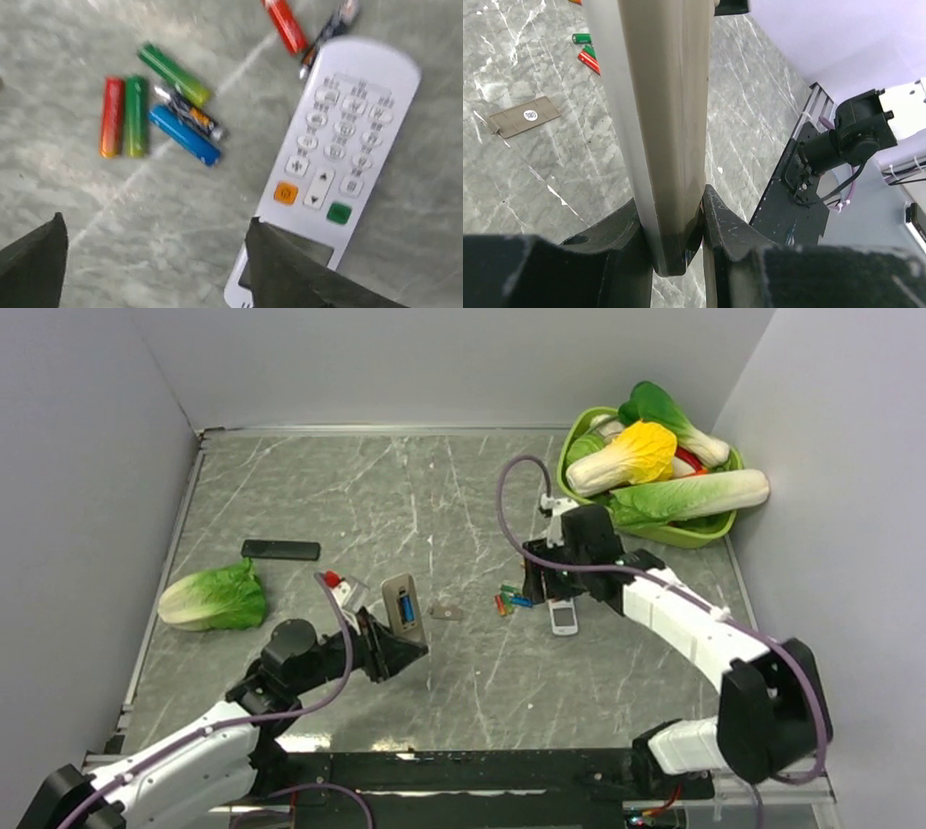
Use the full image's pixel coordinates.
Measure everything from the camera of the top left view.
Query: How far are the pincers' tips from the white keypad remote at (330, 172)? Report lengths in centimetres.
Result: 10.2
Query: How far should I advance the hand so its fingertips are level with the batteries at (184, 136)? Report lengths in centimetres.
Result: 8.5
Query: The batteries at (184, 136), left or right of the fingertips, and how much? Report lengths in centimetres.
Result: 1.1 to the right
